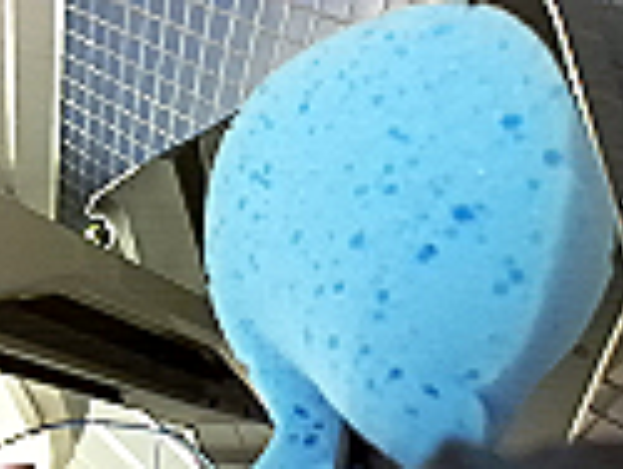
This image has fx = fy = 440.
farther from lens, the spot at pixel (97, 102) or the spot at pixel (117, 227):
the spot at pixel (97, 102)
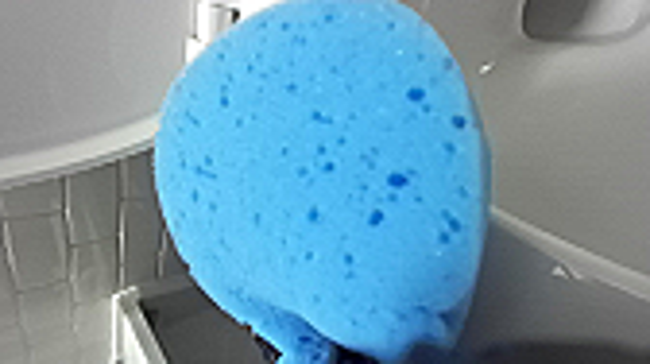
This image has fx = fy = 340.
farther from lens, the spot at pixel (29, 331) or the spot at pixel (48, 191):
the spot at pixel (29, 331)
